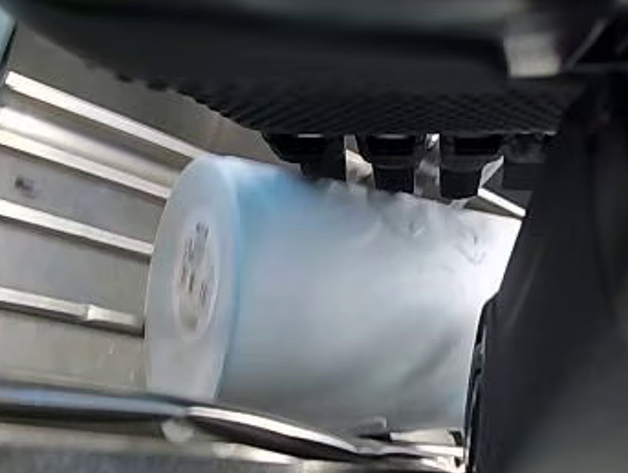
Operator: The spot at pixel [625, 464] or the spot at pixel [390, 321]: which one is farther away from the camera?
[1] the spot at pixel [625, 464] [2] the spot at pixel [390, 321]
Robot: [2] the spot at pixel [390, 321]
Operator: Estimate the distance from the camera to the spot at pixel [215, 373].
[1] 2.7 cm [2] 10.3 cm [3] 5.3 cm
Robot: [2] 10.3 cm
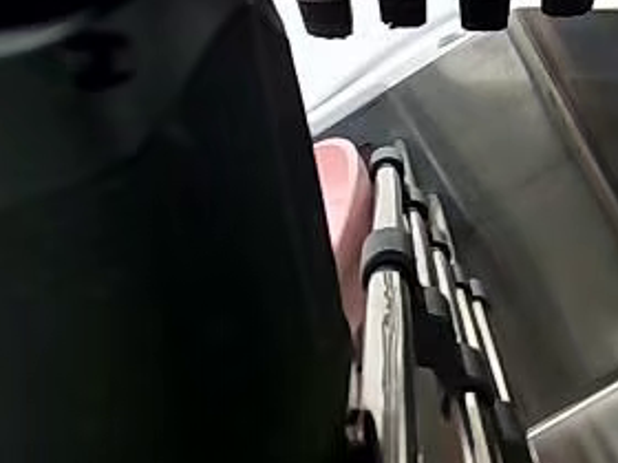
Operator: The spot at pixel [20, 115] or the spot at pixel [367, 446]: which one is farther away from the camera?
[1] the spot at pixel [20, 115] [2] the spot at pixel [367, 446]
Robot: [2] the spot at pixel [367, 446]
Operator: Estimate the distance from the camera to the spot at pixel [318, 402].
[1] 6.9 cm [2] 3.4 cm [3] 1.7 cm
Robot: [1] 6.9 cm
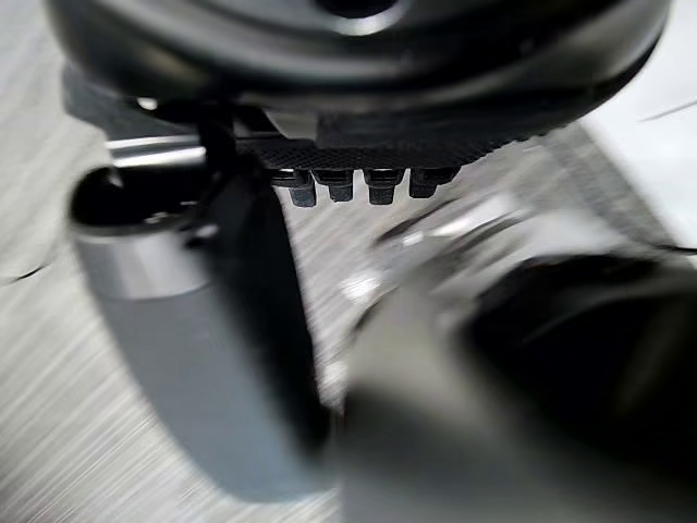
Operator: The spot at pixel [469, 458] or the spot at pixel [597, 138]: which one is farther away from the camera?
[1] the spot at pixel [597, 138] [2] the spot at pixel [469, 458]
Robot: [1] the spot at pixel [597, 138]
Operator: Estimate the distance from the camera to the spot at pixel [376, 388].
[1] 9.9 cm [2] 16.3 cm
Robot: [1] 9.9 cm
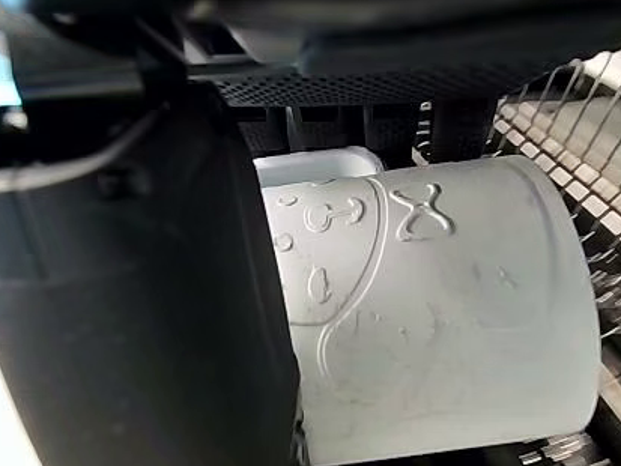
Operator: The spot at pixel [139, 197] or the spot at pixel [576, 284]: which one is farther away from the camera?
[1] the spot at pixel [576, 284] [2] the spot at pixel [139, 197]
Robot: [1] the spot at pixel [576, 284]
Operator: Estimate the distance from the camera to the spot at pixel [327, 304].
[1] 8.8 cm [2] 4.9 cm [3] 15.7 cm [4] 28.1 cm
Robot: [1] 8.8 cm
